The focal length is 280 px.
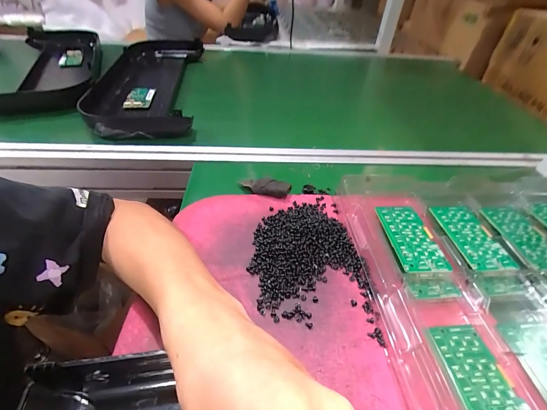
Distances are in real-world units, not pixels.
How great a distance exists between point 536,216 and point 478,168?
0.125 m

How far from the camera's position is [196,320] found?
0.521 feet

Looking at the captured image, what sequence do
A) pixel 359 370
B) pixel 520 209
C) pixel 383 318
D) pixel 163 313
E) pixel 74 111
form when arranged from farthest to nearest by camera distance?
pixel 74 111 > pixel 520 209 > pixel 383 318 > pixel 359 370 > pixel 163 313

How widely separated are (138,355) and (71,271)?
12.1cm

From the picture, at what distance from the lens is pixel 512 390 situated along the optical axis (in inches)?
8.48

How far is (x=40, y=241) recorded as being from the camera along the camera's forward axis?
0.227 m

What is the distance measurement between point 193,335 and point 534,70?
1.139 meters

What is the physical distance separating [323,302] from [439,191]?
8.92 inches

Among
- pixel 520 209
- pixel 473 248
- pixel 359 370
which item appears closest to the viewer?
pixel 359 370

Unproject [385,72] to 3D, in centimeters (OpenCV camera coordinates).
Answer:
(40.4, -47.6, 101.9)

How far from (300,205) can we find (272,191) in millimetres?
41

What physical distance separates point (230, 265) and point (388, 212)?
19.1cm

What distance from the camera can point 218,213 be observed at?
343 mm

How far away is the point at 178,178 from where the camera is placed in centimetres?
46.6

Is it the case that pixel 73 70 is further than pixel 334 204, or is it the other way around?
pixel 73 70

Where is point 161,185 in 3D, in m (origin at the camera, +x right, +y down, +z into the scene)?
(-0.189, -0.033, 0.479)

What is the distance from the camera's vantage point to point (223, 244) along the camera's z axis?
0.310m

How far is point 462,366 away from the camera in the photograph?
0.225 m

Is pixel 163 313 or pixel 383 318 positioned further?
pixel 383 318

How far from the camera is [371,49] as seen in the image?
3.042ft

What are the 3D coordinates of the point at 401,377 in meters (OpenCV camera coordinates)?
(0.100, 0.135, 0.222)

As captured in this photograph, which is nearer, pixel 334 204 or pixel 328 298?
pixel 328 298

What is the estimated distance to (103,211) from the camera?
284 mm
